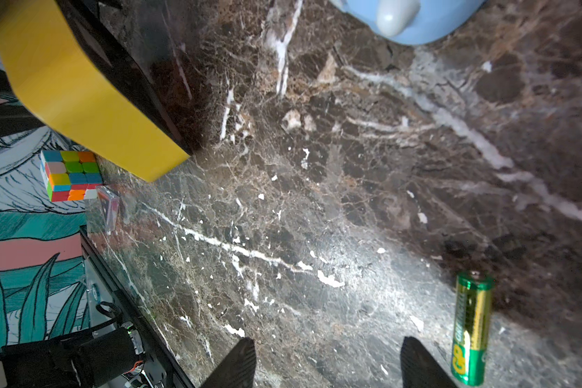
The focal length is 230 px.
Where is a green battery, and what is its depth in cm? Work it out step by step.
Pixel: (471, 318)
Endpoints: (466, 384), (476, 271)
Apparent size = √((476 - 466)² + (384 - 271)²) = 113 px
True size ≈ 5.0 cm
Distance = focal length · true size / apparent size = 230 · 5.0 / 113 = 10.2 cm
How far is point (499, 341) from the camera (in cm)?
10.9
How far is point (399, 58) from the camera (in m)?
0.115
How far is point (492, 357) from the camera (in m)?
0.111
